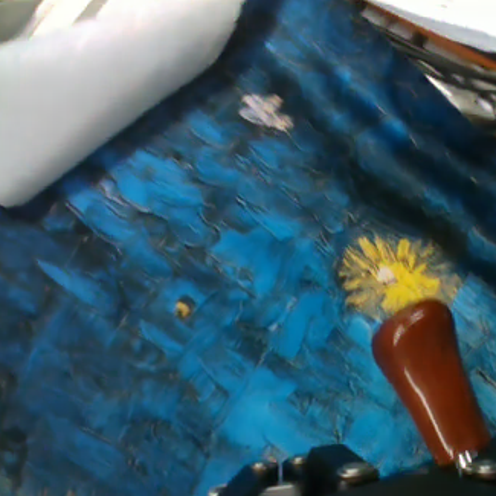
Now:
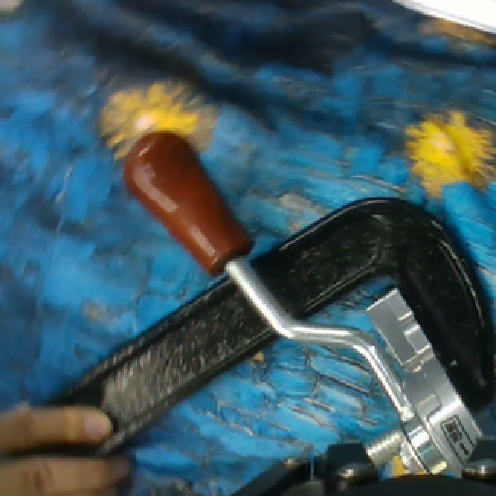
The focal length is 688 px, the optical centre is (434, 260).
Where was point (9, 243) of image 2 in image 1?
[204, 361]
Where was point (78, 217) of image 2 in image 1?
[287, 353]
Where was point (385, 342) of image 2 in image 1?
out of view
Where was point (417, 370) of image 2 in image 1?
out of view
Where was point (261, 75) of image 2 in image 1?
out of view
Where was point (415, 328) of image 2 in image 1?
out of view
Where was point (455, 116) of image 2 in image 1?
out of view
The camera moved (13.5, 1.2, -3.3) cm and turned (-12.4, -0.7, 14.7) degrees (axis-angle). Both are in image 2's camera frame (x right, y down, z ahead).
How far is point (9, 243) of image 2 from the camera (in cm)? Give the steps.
Match in image 1: (204, 361)
Lens distortion: small
Without the rotation = (204, 361) rotated by (12.4, 0.7, -14.7) degrees = (231, 266)
Parallax in x = 231 - 9 = 222 px
Pixels from centre = 231 - 434 = -203 px
Depth = (focal length × move right - pixels from centre × move ahead) / parallax = (688 × 13.5 - (-203) × (-3.3)) / 222 = (9288 - 669.9) / 222 = 8618.1 / 222 = 38.8 cm
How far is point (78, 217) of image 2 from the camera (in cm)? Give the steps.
Match in image 1: (287, 353)
Lens distortion: small
Without the rotation = (287, 353) rotated by (12.4, 0.7, -14.7) degrees = (306, 238)
Parallax in x = 306 - 78 = 228 px
Pixels from centre = 306 - 434 = -128 px
Depth = (focal length × move right - pixels from centre × move ahead) / parallax = (688 × 13.5 - (-128) × (-3.3)) / 228 = (9288 - 422.4) / 228 = 8865.6 / 228 = 38.9 cm
